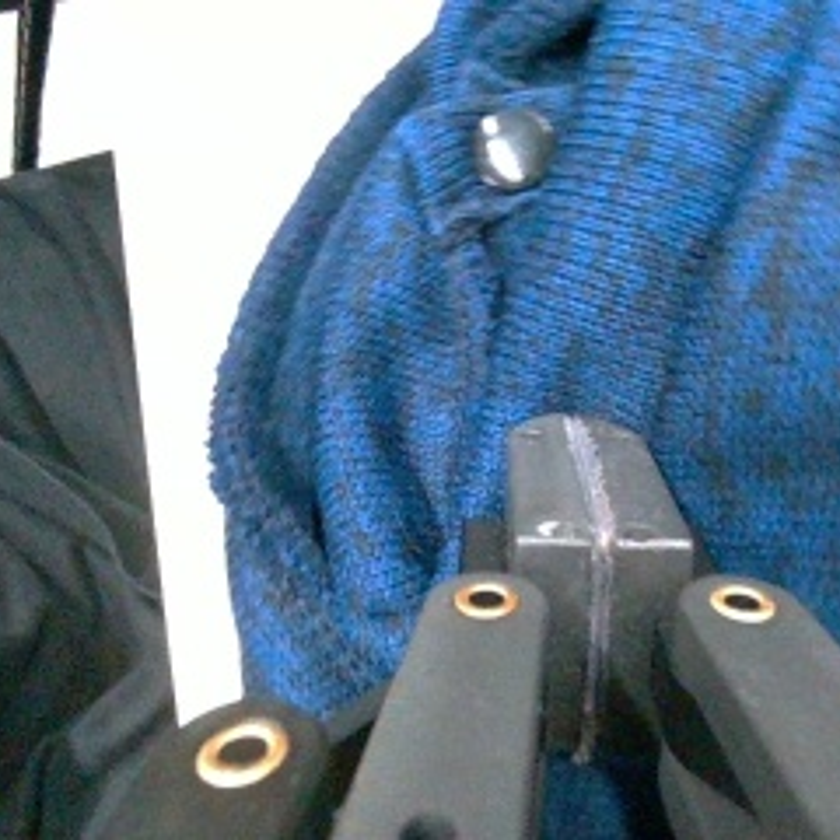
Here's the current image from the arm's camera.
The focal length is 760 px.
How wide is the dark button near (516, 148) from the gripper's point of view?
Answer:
Around 14 millimeters
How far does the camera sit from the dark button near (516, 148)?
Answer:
Around 135 millimeters
